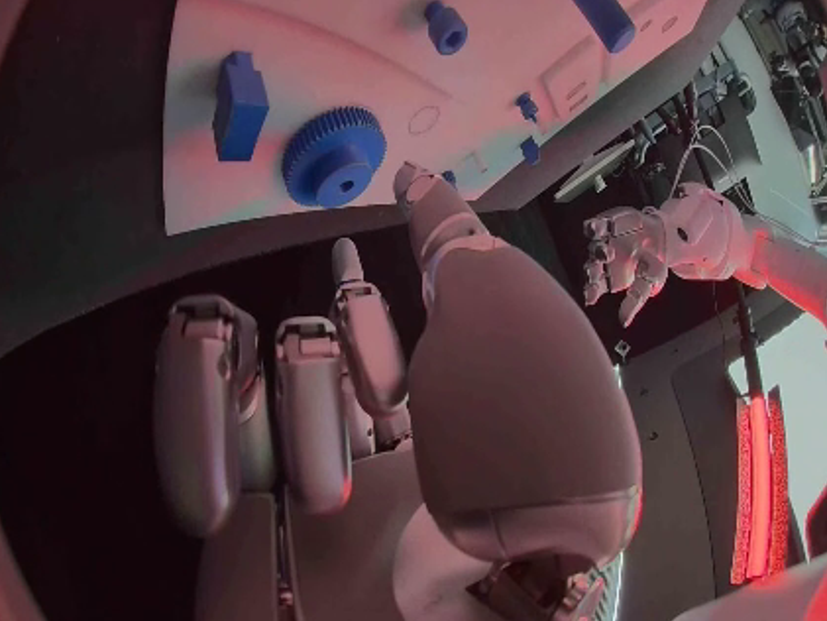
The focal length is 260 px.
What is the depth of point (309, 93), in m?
0.101
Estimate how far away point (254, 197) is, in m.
0.143
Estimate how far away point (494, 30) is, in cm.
11.0
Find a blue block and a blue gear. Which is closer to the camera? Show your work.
Blue block: at (240, 105), depth ≈ 6.3 cm
Blue gear: at (332, 154), depth ≈ 12.8 cm
Depths: 6.3 < 12.8
Closer: blue block
